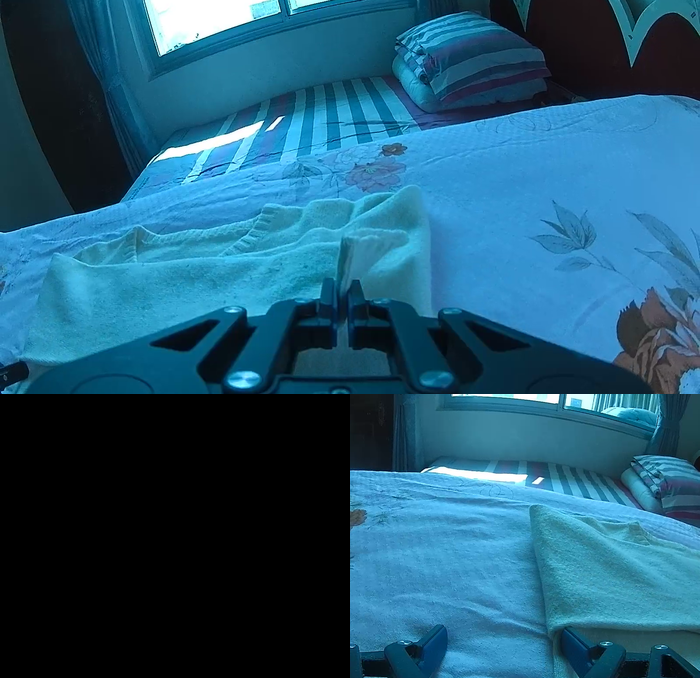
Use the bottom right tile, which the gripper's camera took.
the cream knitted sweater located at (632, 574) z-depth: 194 mm
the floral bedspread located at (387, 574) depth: 175 mm
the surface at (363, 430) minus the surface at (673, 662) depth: 1511 mm
